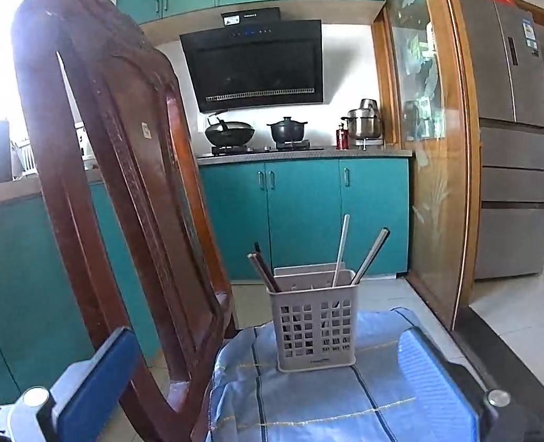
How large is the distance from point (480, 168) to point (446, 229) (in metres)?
0.348

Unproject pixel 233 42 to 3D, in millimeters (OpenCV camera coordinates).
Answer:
(-241, -1156, 1841)

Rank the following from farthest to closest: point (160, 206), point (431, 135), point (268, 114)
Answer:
point (268, 114)
point (431, 135)
point (160, 206)

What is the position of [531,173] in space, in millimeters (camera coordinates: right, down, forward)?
(1624, -325, 1512)

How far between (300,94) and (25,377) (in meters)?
2.193

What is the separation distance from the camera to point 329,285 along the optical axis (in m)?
0.537

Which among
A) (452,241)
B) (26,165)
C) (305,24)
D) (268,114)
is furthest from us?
(268,114)

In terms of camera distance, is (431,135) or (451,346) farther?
(431,135)

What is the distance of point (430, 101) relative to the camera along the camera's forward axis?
1.409 metres

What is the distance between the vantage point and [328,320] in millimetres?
484

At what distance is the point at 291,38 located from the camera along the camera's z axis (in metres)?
1.817

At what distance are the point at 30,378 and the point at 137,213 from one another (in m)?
0.557

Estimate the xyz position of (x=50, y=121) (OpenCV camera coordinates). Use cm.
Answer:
(-17.9, -8.4, 20.6)

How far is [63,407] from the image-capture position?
0.063 metres

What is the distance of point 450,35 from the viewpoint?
41.30 inches

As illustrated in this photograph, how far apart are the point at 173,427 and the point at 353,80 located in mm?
2402

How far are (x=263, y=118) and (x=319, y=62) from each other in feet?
1.886

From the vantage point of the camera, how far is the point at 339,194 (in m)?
1.816

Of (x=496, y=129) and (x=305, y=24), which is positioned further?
(x=305, y=24)

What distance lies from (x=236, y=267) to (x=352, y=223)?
745mm

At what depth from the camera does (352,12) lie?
1.875 meters

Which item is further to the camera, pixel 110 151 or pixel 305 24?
pixel 305 24

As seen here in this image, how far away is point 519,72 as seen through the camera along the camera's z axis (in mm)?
1399
